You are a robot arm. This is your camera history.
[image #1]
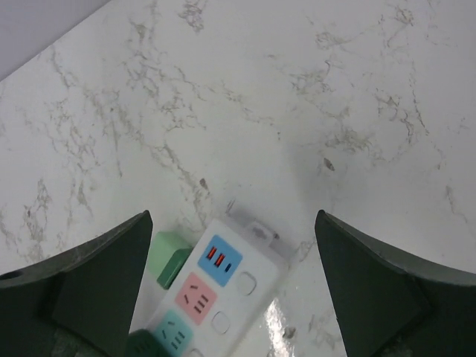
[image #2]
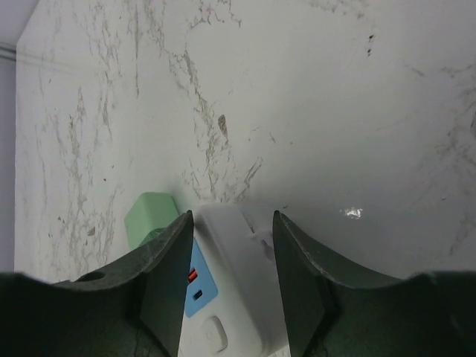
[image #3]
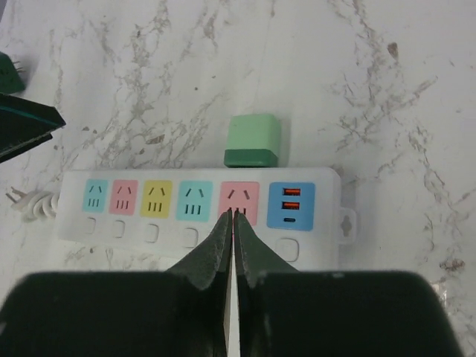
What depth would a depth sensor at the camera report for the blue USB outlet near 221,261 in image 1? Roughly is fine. 255 mm.
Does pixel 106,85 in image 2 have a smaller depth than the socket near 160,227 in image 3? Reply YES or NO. NO.
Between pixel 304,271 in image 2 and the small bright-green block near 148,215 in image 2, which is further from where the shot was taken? The small bright-green block near 148,215 in image 2.
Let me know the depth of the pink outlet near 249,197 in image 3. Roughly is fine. 223 mm.
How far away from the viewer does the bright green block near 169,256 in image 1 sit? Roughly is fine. 282 mm.
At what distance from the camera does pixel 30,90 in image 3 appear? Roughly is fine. 465 mm.
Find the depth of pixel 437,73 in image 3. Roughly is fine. 209 mm.
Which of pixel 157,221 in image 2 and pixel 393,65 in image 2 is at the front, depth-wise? Pixel 393,65 in image 2.
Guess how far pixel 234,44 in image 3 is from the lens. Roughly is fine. 298 mm.
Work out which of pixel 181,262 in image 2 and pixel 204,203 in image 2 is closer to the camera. Pixel 181,262 in image 2.
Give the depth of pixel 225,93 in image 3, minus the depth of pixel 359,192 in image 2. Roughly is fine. 166 mm.
